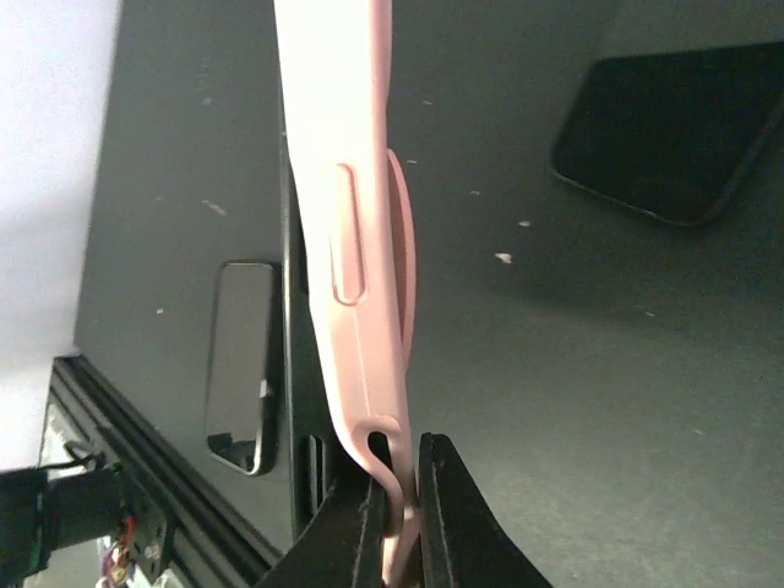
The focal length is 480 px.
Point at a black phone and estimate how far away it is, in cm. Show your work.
Pixel: (665, 131)
Edges: (586, 76), (761, 146)
Span in the image = √((761 − 586)² + (146 − 76)²) = 188 px
True span ≈ 7.1 cm
Depth = focal length × true span ÷ span in the image = 480 × 7.1 ÷ 188 = 18.1 cm
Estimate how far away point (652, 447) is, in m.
0.18
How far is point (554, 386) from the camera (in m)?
0.20
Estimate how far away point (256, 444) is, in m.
0.33
